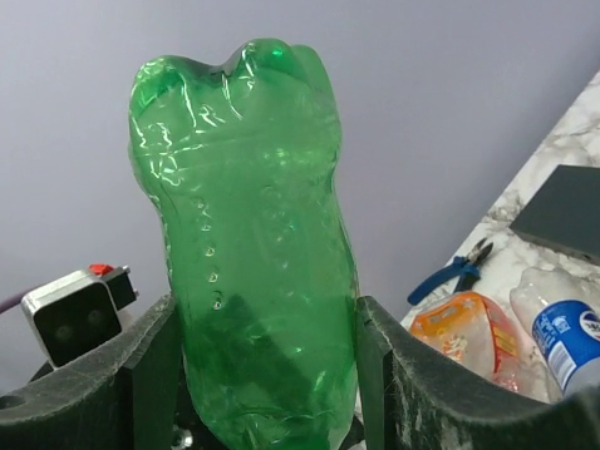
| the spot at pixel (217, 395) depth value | 14.1 cm. |
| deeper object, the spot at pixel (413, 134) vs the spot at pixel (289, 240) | The spot at pixel (413, 134). |
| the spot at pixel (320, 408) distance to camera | 14.3 cm. |
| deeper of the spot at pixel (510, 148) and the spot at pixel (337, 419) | The spot at pixel (510, 148). |
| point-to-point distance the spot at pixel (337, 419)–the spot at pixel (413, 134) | 64.4 cm. |
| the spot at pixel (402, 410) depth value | 9.3 cm. |
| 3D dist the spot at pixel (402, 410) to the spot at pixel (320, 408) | 5.5 cm. |
